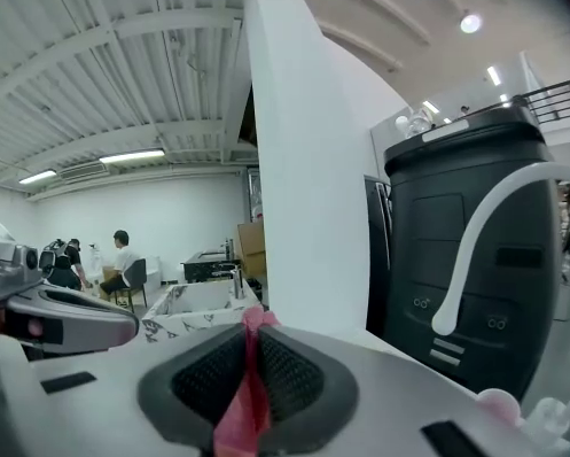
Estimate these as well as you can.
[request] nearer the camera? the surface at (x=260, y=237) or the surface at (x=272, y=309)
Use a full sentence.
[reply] Looking at the surface at (x=260, y=237) and the surface at (x=272, y=309), the camera sits closer to the surface at (x=272, y=309).
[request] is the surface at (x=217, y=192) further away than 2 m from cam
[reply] Yes.
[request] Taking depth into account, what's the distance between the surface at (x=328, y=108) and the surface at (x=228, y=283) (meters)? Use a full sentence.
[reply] From the surface at (x=328, y=108) to the surface at (x=228, y=283) it is 0.939 m.
